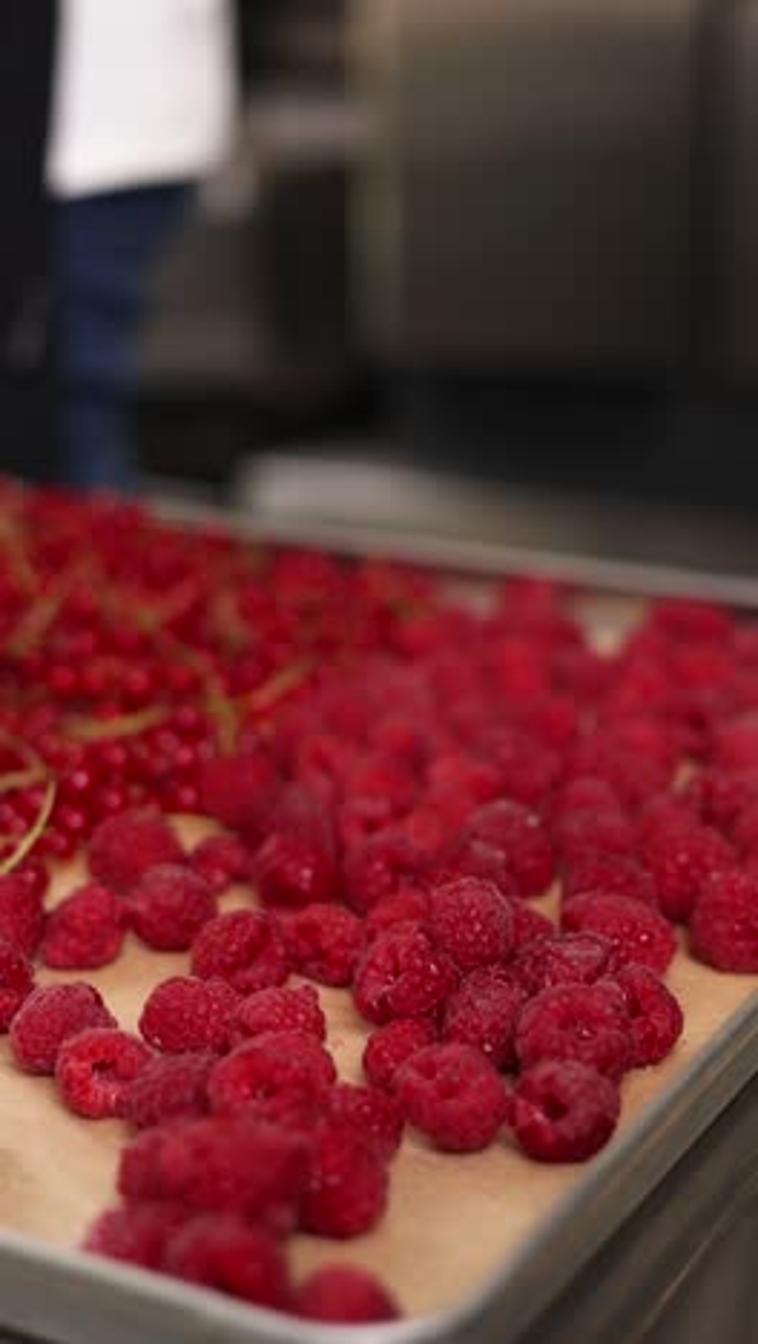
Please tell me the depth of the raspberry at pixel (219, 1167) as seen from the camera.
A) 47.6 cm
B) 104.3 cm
A
